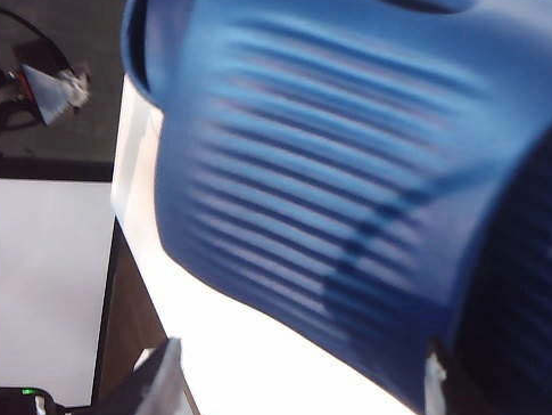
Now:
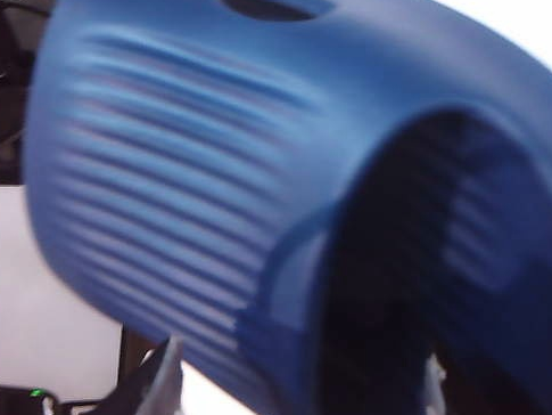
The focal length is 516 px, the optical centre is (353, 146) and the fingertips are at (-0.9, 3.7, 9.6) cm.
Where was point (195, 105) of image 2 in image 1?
[349, 87]
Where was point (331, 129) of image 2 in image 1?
[497, 111]
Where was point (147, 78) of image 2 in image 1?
[301, 61]
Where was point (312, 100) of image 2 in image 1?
[476, 86]
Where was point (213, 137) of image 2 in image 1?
[369, 117]
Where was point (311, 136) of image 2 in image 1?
[476, 118]
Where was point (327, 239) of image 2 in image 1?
[486, 215]
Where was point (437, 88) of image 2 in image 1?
out of view
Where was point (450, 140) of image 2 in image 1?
out of view
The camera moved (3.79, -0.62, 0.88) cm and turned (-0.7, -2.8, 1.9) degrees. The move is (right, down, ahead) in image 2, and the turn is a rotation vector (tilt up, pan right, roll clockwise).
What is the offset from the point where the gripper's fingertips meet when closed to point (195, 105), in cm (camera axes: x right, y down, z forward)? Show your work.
Same point in image 1: (349, 87)
Lens distortion: small
Without the rotation = (349, 87) rotated by (0.7, 2.8, -1.9) degrees = (372, 80)
Shift in x = 372 − 195 = 177 px
Pixels from centre = 372 − 353 = 19 px
Depth = (focal length × move right − pixels from centre × move ahead) ÷ shift = (516 × 3.79 − 19 × 0.88) ÷ 177 = (1955.64 − 16.72) ÷ 177 = 1938.92 ÷ 177 = 11.0 cm
Right of the camera = (x − centre x) × depth ÷ focal length = (195 − 353) × 11.0 ÷ 516 = -3.4 cm
Down from the camera = (y − centre y) × depth ÷ focal length = (105 − 146) × 11.0 ÷ 516 = -0.9 cm
Offset = (right, down, depth) − fingertips = (-3.4, -0.9, 11.0) − (-0.9, 3.7, 9.6) = (-2.5, -4.6, 1.4) cm
Is that point where the fingertips would close? no
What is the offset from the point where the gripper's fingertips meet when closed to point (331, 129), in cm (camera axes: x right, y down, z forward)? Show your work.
Same point in image 1: (497, 111)
Lens distortion: small
Without the rotation = (497, 111) rotated by (0.7, 2.8, -1.9) degrees = (523, 99)
Shift in x = 523 − 331 = 192 px
Pixels from centre = 523 − 353 = 170 px
Depth = (focal length × move right − pixels from centre × move ahead) ÷ shift = (516 × 3.79 − 170 × 0.88) ÷ 192 = (1955.64 − 149.6) ÷ 192 = 1806.04 ÷ 192 = 9.4 cm
Right of the camera = (x − centre x) × depth ÷ focal length = (331 − 353) × 9.4 ÷ 516 = -0.4 cm
Down from the camera = (y − centre y) × depth ÷ focal length = (129 − 146) × 9.4 ÷ 516 = -0.3 cm
Offset = (right, down, depth) − fingertips = (-0.4, -0.3, 9.4) − (-0.9, 3.7, 9.6) = (0.5, -4.0, -0.2) cm
Is that point where the fingertips would close? no
